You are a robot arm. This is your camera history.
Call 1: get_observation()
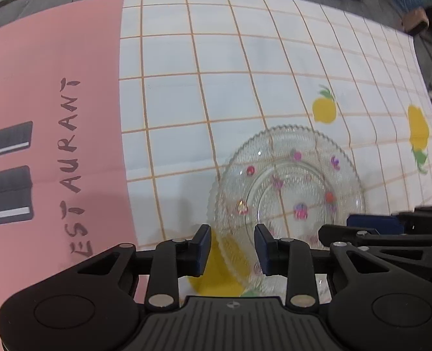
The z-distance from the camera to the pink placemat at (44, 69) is 15.6 centimeters.
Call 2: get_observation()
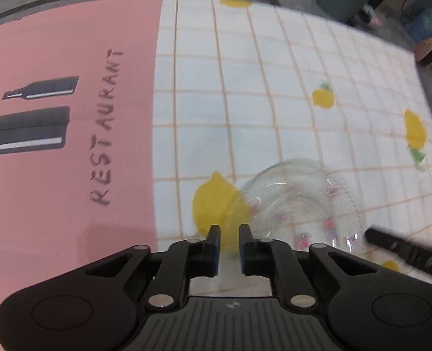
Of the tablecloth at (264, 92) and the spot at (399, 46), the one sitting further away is the spot at (399, 46).
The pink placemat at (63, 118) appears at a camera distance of 18.7 centimeters.
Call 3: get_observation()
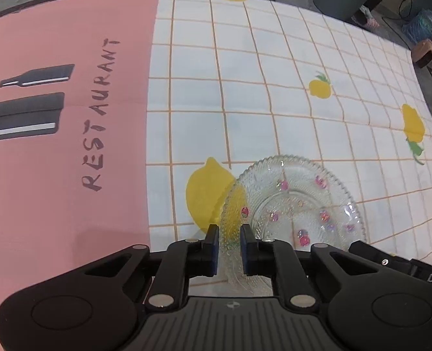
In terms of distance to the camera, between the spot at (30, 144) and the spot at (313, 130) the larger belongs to the spot at (313, 130).
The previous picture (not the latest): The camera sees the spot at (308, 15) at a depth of 31.1 centimeters.
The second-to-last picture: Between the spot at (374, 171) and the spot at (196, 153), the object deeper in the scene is the spot at (374, 171).
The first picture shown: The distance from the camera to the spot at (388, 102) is 24.8 centimeters.
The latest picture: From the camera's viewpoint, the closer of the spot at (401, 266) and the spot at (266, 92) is the spot at (401, 266).
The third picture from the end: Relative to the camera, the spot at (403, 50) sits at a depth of 29.7 centimeters.
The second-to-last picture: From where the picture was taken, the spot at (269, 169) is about 21.4 centimeters away.
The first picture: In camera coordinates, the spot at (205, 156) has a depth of 17.7 centimeters.
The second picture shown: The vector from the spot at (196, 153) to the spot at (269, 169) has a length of 6.7 centimeters.
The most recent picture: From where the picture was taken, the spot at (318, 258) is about 8.2 centimeters away.
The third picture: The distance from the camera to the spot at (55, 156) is 17.2 centimeters.
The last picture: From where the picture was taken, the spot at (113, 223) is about 17.2 centimeters away.
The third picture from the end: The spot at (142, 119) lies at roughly 17.0 centimeters from the camera.
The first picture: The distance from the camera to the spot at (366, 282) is 5.9 centimeters.
